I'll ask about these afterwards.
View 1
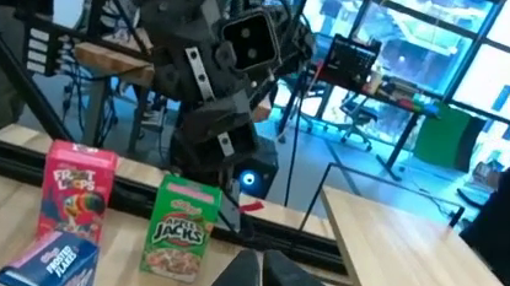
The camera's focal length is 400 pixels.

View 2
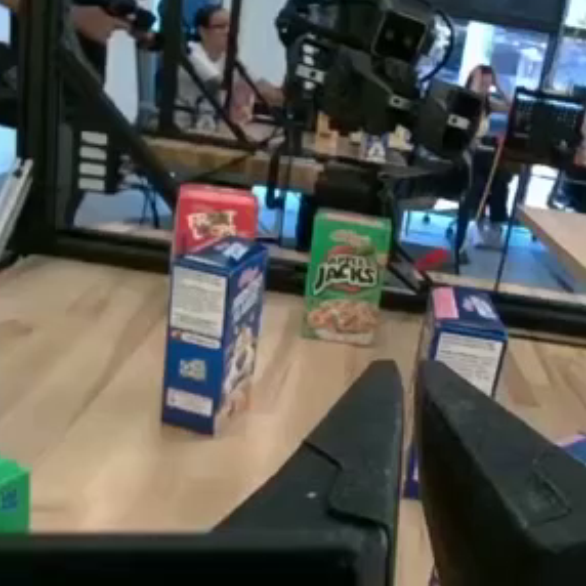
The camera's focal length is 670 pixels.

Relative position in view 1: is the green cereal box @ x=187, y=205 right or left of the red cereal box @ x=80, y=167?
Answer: right
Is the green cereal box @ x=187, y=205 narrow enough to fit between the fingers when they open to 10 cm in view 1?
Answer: yes
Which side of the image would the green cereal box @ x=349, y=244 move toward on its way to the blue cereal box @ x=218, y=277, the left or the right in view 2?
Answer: left
